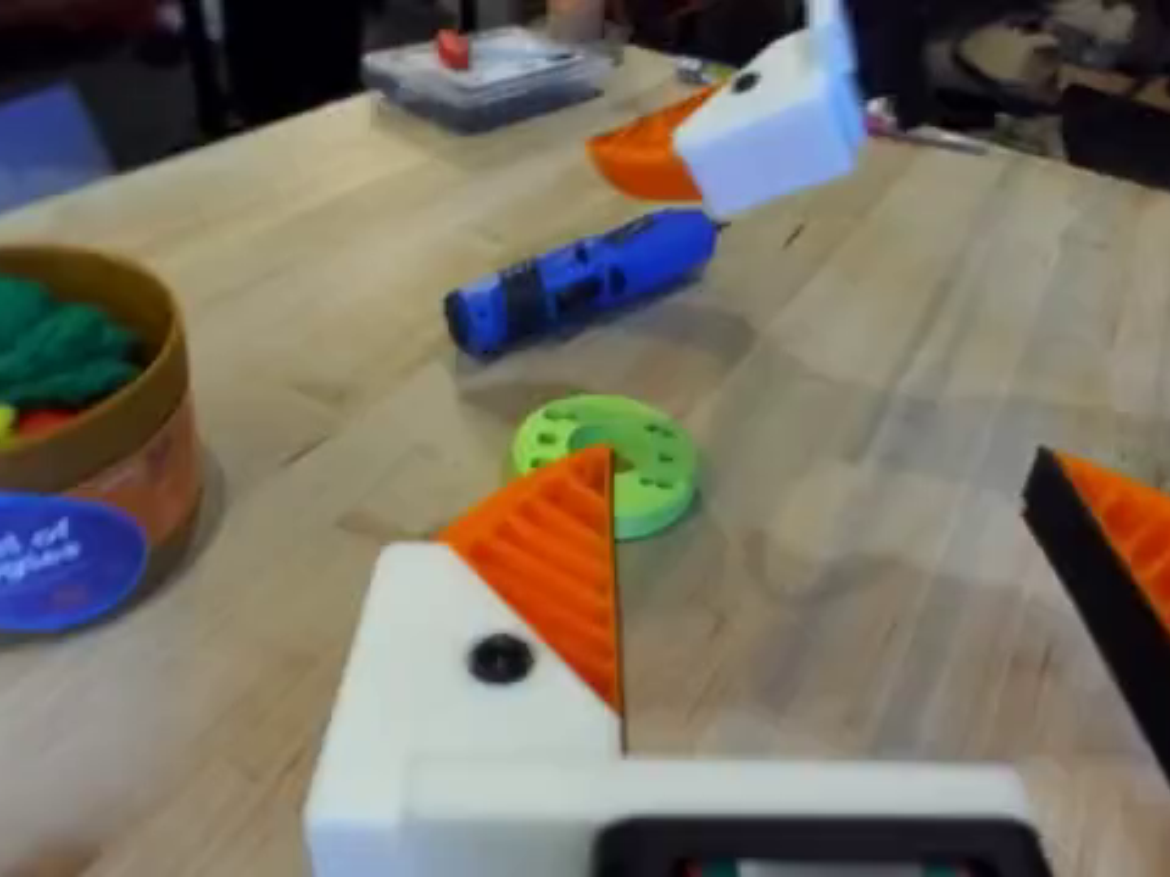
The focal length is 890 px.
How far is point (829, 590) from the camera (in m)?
0.39
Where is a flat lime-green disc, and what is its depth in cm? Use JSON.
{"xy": [656, 488], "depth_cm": 40.1}
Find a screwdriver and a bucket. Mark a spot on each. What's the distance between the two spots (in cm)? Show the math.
Screwdriver: pixel (581, 276), depth ≈ 51.3 cm
Bucket: pixel (10, 476), depth ≈ 26.8 cm
Gap across the image ≈ 19.5 cm
Depth gap = 51.3 - 26.8 = 24.5 cm
Total distance = sqrt(gap across the image^2 + depth gap^2) = sqrt(19.5^2 + 24.5^2) = 31.3 cm
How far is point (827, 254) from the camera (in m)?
0.65
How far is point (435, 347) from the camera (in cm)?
50.2
